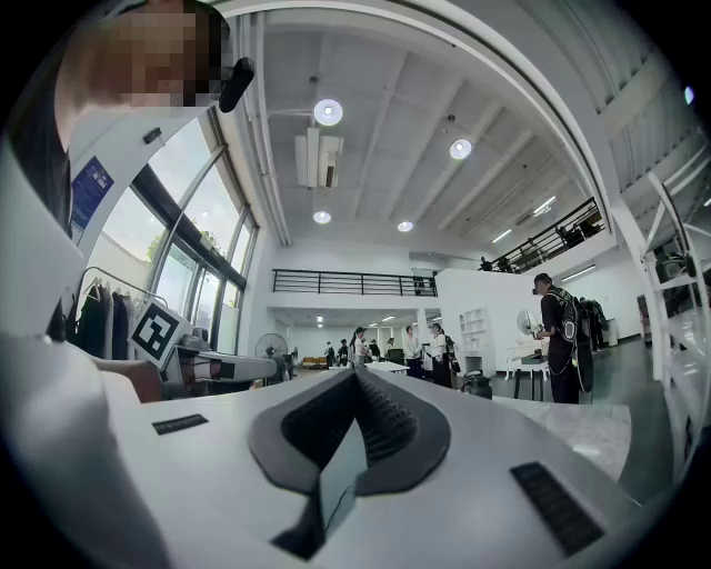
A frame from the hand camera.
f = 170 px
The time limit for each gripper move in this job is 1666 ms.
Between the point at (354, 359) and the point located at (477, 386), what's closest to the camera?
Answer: The point located at (477, 386)
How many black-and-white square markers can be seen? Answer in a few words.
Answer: One marker
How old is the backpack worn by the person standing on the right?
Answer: Can't tell from the photo
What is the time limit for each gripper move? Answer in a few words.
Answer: 1666 ms
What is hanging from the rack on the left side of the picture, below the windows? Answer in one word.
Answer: Clothes
